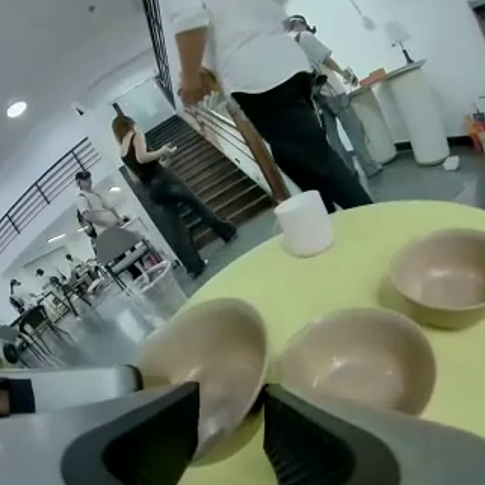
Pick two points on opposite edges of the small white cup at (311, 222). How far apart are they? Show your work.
True span ~ 8.5 cm
Edges: (281, 231), (330, 217)
Apparent span = sqrt((330 - 281)**2 + (231 - 217)**2) = 51 px
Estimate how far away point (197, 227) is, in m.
2.747
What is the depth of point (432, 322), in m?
0.154
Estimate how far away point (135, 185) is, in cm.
216.9
